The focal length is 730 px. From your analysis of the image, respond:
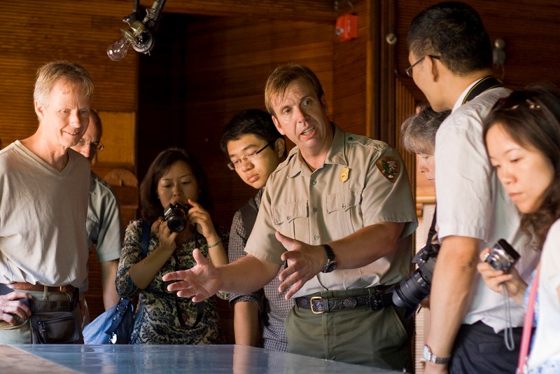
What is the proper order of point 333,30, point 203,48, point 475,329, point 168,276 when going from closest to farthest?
point 475,329
point 168,276
point 333,30
point 203,48

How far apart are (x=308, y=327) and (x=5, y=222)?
1174 millimetres

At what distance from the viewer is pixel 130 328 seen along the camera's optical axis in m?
3.25

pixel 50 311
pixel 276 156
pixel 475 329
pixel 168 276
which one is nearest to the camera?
pixel 475 329

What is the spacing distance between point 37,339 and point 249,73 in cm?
328

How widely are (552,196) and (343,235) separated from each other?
1.01 meters

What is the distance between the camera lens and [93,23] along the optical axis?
15.1 ft

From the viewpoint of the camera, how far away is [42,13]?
4559 mm

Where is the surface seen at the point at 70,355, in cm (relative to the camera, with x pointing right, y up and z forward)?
(-61, -49, 213)

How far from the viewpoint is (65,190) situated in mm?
2867

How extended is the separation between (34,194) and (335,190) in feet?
3.70

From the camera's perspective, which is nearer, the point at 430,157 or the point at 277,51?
the point at 430,157

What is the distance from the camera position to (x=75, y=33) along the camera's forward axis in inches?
181

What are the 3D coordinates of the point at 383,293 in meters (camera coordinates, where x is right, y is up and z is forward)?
(0.35, -0.36, 2.47)

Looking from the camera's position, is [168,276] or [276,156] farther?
[276,156]

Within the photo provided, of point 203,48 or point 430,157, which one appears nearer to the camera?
point 430,157

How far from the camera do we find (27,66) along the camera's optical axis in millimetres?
4523

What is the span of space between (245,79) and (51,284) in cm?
313

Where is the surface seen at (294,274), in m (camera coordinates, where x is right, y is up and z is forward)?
(0.04, -0.26, 2.19)

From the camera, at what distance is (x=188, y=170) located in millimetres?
3504

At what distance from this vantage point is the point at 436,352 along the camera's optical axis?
188cm

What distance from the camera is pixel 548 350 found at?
1.52 meters

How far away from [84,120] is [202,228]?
0.75m
